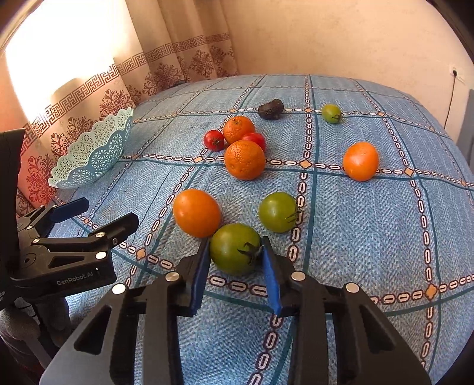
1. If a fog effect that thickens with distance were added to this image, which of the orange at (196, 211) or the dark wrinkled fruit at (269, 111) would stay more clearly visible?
The orange
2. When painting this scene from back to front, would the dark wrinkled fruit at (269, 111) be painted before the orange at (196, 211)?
Yes
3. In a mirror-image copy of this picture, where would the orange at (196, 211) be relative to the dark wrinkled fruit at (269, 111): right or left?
Right
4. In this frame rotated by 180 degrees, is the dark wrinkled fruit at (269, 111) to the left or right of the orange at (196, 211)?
Left
